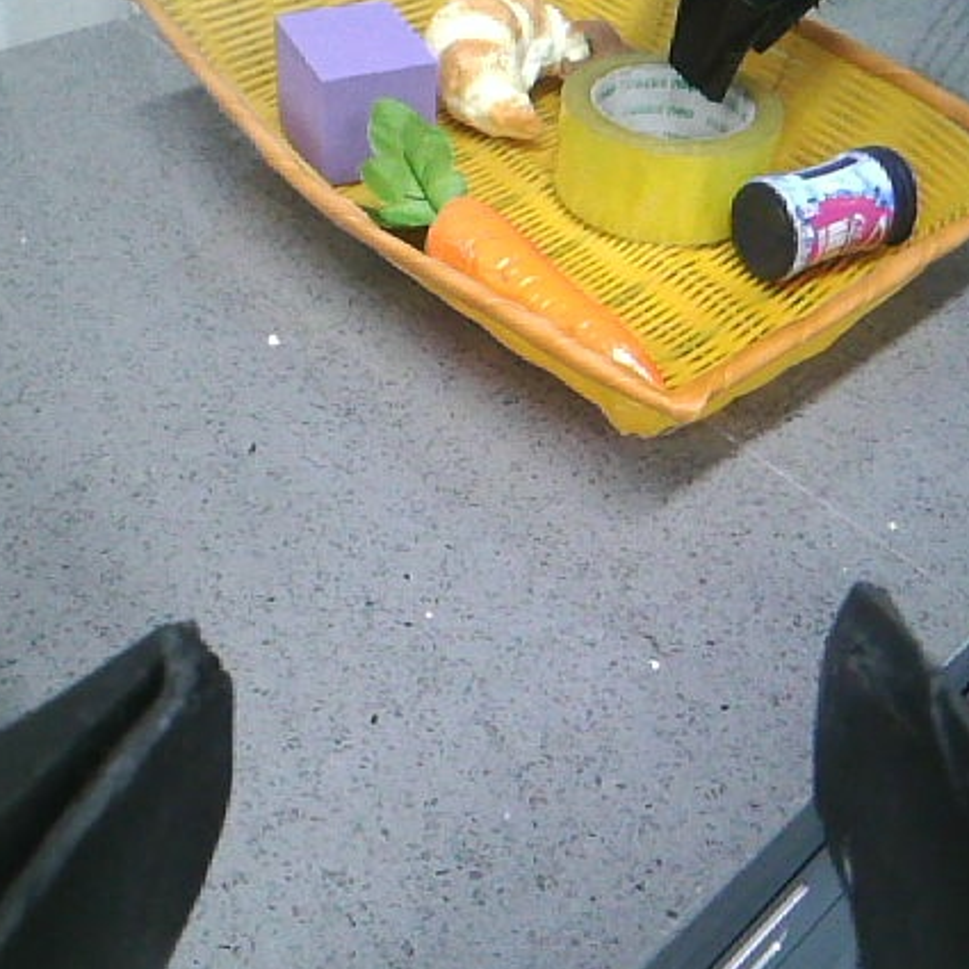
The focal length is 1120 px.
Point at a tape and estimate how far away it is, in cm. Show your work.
Position in the image: (655, 158)
Opposite edges: (559, 130), (755, 173)
Size in pixels = sqrt((755 - 559)**2 + (173 - 130)**2) = 201 px
Physical size ~ 9.7 cm
Depth = focal length * physical size / size in pixels = 1120 * 9.7 / 201 = 54.0 cm
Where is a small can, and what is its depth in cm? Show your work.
Position in the image: (853, 204)
Opposite edges: (732, 238), (914, 188)
Size in pixels = sqrt((914 - 732)**2 + (238 - 188)**2) = 189 px
Physical size ~ 8.8 cm
Depth = focal length * physical size / size in pixels = 1120 * 8.8 / 189 = 52.1 cm
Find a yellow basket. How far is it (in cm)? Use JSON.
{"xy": [721, 331], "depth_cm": 50.3}
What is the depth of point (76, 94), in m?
0.64
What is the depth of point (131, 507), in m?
0.42
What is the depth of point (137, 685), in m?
0.09
